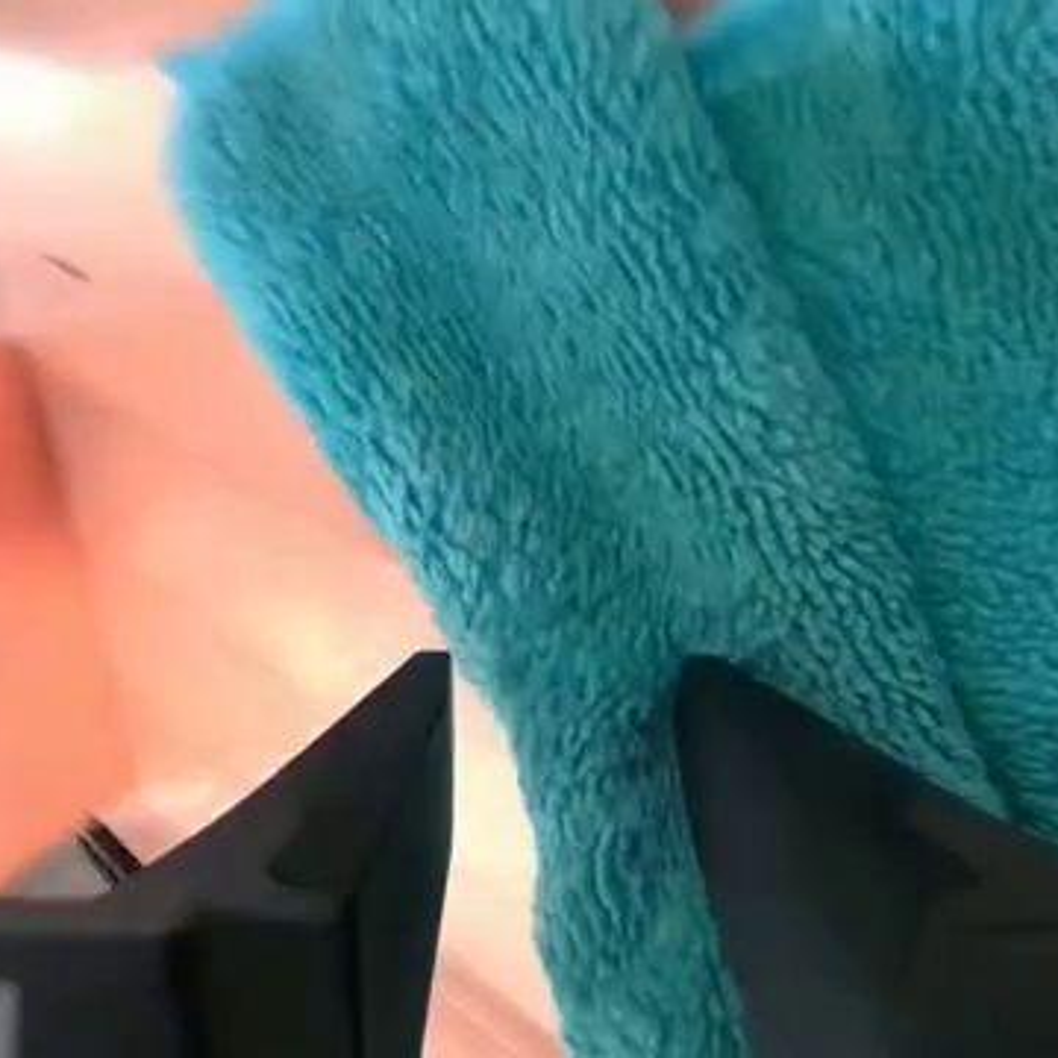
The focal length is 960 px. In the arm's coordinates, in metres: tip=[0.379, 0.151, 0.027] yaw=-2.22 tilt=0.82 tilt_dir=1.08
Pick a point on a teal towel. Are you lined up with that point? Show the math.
Teal towel: at (568, 853)
Going straight down, the gripper lands at: (587, 693)
Gap right in the image ≈ 0.004 m
Gap up in the image ≈ -0.018 m
Image right, in the arm's axes = (cos(yaw), sin(yaw)) = (cos(-2.22), sin(-2.22)) = (-0.605, -0.797)
Image up, in the arm's axes = (-sin(yaw), cos(yaw)) = (0.797, -0.605)
Move = gap right * image right + gap up * image up = 0.004 * (-0.605, -0.797) + (-0.018) * (0.797, -0.605) = (-0.017, 0.008) m
New position = tip + move = (0.379, 0.151) + (-0.017, 0.008) = (0.362, 0.159) m
Distance to move = sqrt((-0.017)^2 + 0.008^2) = 0.019 m
Lined up (within 0.02 m)? 0.019 < 0.02, so yes
